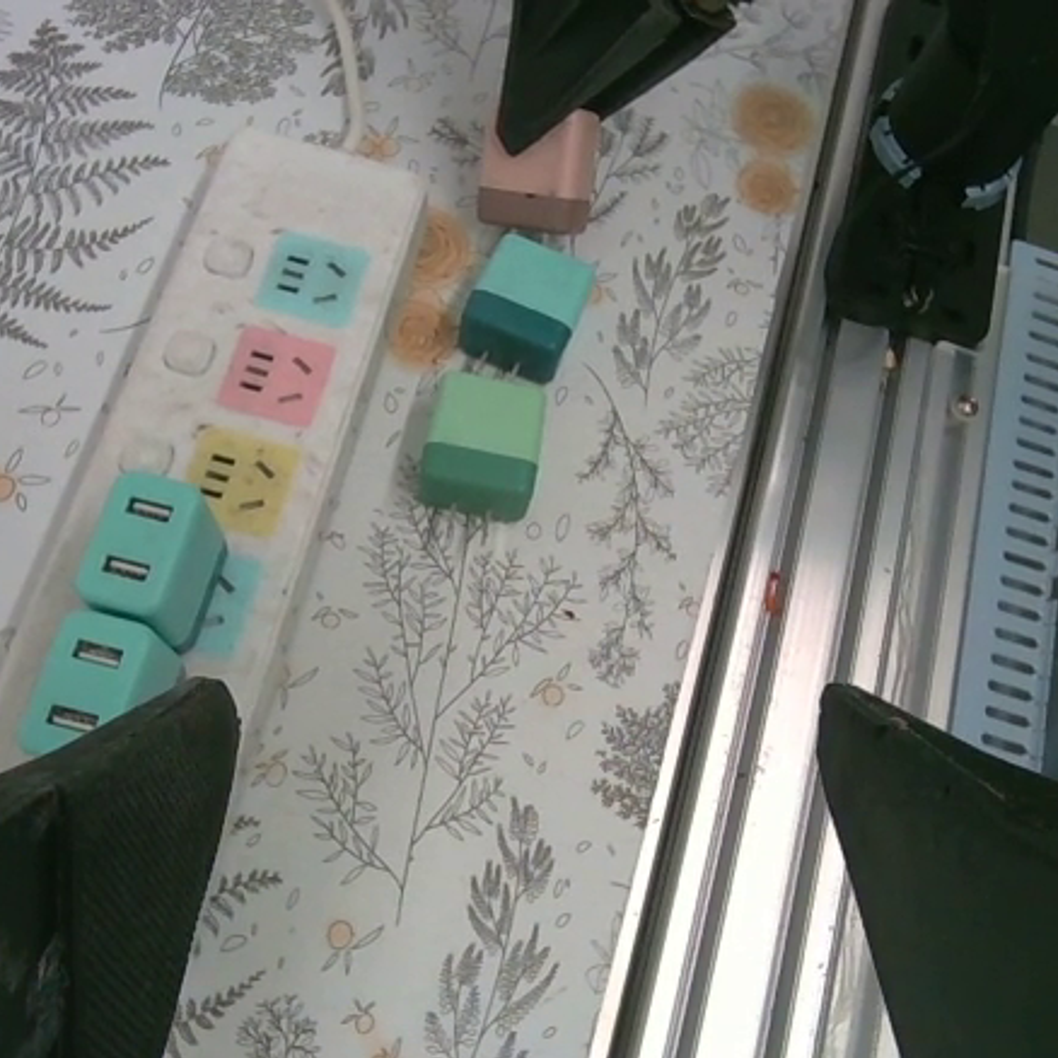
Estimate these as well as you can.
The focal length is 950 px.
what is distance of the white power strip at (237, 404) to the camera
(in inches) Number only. 12.8
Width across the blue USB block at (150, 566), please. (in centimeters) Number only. 3.8
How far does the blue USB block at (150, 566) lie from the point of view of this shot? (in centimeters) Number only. 25.7
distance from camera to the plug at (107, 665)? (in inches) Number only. 9.8
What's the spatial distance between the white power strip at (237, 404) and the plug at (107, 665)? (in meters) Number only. 0.113
